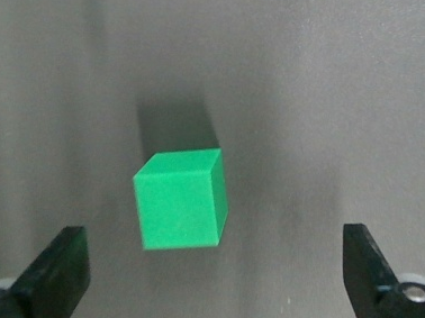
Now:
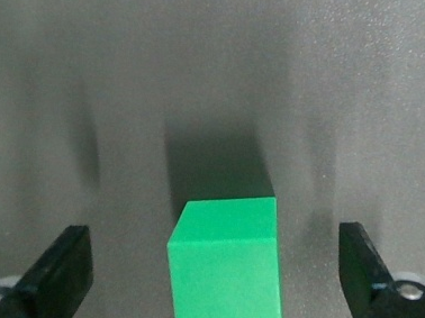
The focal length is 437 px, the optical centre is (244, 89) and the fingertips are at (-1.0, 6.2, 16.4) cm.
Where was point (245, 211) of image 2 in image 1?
[195, 157]
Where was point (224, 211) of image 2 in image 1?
[179, 158]
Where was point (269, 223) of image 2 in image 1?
[211, 162]
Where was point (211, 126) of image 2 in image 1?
[171, 96]
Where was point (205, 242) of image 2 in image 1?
[162, 174]
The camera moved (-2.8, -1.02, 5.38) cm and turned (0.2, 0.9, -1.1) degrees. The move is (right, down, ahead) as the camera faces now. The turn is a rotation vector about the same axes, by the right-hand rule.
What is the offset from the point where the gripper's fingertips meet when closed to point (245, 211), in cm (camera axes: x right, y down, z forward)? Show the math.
In image 1: (195, 157)
Lens distortion: small
Corrected for the turn = (195, 157) rotated by (-0.2, -0.9, 1.1) degrees = (187, 158)
Shift in x = 187 - 245 = -58 px
Pixels from centre = 187 - 244 = -57 px
Depth = (focal length · move right - pixels from centre · move ahead) / shift = (437 · (-2.8) - (-57) · 5.38) / (-58) = (-1223.6 - (-306.66)) / (-58) = -916.94 / (-58) = 15.8 cm
Right of the camera = (x - centre x) · depth / focal length = (245 - 244) · 15.8 / 437 = 0.0 cm
Down from the camera = (y - centre y) · depth / focal length = (211 - 89) · 15.8 / 437 = 4.4 cm
From the fingertips = (right, down, depth) - fingertips = (0.0, 4.4, 15.8) - (-1.0, 6.2, 16.4) = (1.0, -1.8, -0.6) cm
If I closed now, would that point be between the fingertips? no
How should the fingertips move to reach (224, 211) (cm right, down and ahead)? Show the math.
In image 1: (179, 158)
Lens distortion: small
Corrected for the turn = (179, 158) rotated by (-0.2, -0.9, 1.1) degrees = (171, 158)
Shift in x = 171 - 224 = -53 px
Pixels from centre = 171 - 244 = -73 px
Depth = (focal length · move right - pixels from centre · move ahead) / shift = (437 · (-2.8) - (-73) · 5.38) / (-53) = (-1223.6 - (-392.74)) / (-53) = -830.86 / (-53) = 15.7 cm
Right of the camera = (x - centre x) · depth / focal length = (224 - 244) · 15.7 / 437 = -0.7 cm
Down from the camera = (y - centre y) · depth / focal length = (211 - 89) · 15.7 / 437 = 4.4 cm
From the fingertips = (right, down, depth) - fingertips = (-0.7, 4.4, 15.7) - (-1.0, 6.2, 16.4) = (0.3, -1.8, -0.7) cm
If I closed now, would that point be between the fingertips? no
